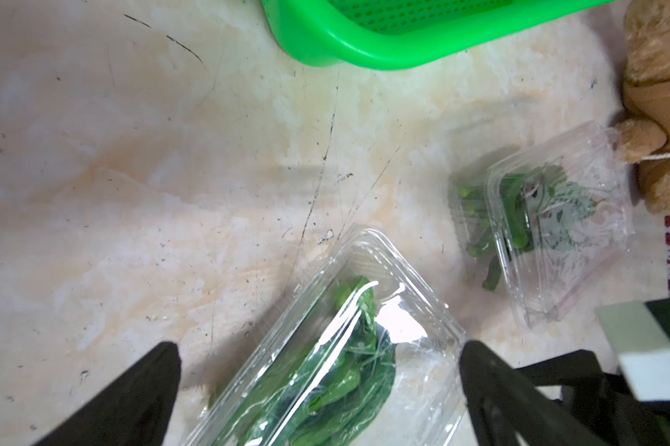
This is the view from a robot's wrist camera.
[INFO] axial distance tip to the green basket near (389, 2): 234 millimetres
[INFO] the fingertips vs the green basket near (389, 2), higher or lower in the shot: lower
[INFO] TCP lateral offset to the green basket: 63 millimetres right
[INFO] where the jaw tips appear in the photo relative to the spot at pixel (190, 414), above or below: above
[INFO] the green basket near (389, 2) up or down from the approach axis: up
